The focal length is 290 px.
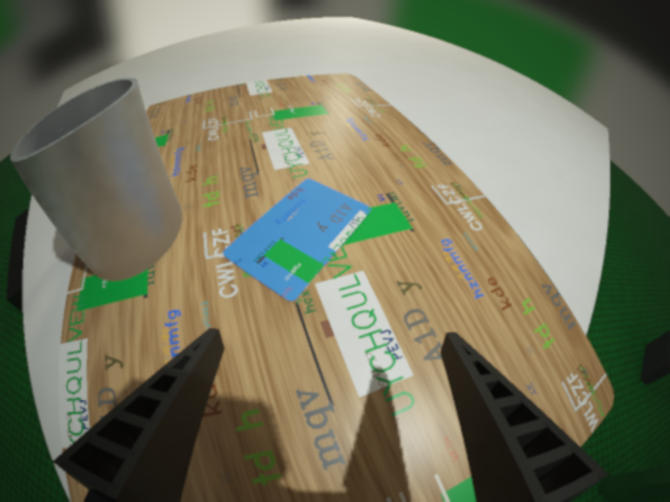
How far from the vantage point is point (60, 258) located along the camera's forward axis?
14.6 centimetres

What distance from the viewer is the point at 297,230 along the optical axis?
17.3 centimetres

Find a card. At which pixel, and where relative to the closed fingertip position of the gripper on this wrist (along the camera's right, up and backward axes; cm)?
(297,237), offset (-2.1, 3.8, -8.2)

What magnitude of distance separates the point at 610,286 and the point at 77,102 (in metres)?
2.208

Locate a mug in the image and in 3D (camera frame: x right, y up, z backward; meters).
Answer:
(102, 179), at (-0.106, 0.033, -0.098)

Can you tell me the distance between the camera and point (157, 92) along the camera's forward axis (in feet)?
1.086

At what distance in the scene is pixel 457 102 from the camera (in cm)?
34.1

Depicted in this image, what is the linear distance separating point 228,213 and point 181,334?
0.280ft

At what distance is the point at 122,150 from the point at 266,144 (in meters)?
0.144

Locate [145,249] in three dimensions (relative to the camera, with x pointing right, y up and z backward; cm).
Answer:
(-10.9, 0.1, -14.1)

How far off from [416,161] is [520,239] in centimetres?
10.8

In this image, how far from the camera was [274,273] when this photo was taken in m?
0.153

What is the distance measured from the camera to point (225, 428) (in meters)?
0.103

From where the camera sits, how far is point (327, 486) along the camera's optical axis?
91mm

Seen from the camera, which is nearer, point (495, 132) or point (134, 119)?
point (134, 119)

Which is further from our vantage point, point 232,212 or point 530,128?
point 530,128

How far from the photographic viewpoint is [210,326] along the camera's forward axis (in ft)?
0.434

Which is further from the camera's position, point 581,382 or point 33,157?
point 581,382

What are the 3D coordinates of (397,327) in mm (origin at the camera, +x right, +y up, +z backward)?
(31, -39, -139)
